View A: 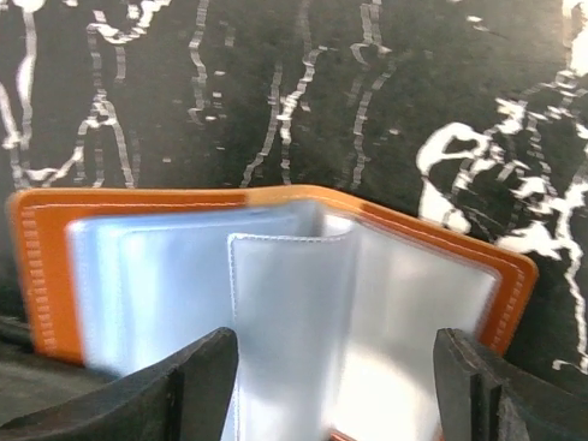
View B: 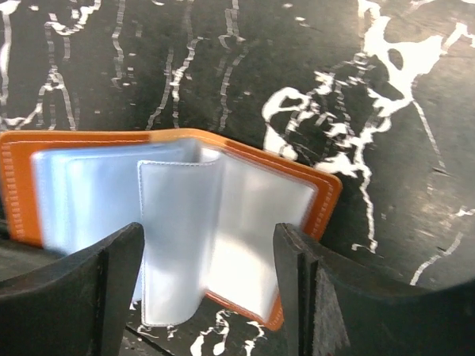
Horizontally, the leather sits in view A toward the left.
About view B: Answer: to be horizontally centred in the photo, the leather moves right.
